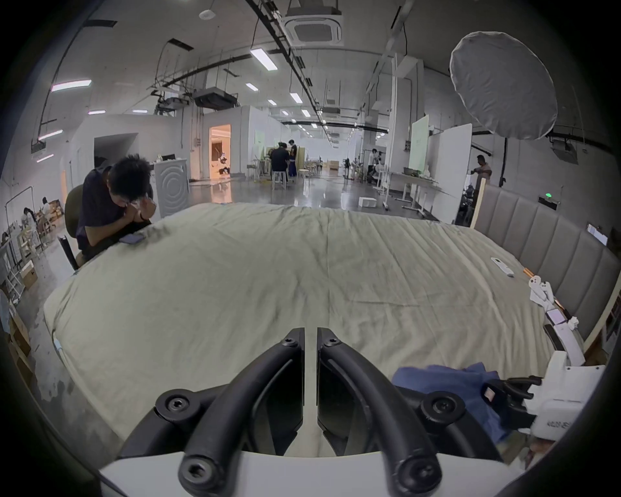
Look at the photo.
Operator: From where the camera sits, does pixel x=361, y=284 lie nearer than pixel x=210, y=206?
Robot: Yep.
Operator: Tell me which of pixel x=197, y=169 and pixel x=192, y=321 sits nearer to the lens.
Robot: pixel x=192, y=321
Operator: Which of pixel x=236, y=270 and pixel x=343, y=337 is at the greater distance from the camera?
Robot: pixel x=236, y=270
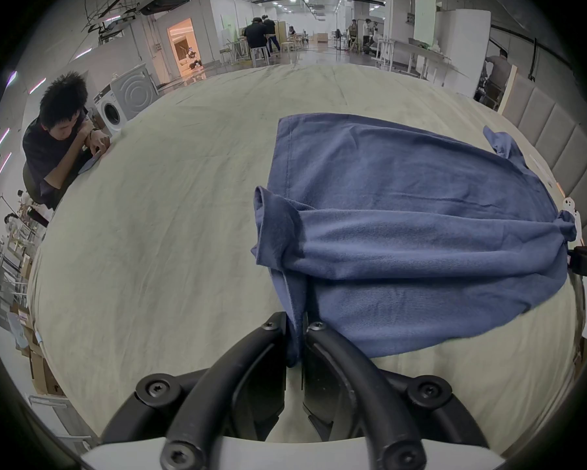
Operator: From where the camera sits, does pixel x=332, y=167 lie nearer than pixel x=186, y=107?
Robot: Yep.
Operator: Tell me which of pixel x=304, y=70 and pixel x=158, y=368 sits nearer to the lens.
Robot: pixel x=158, y=368
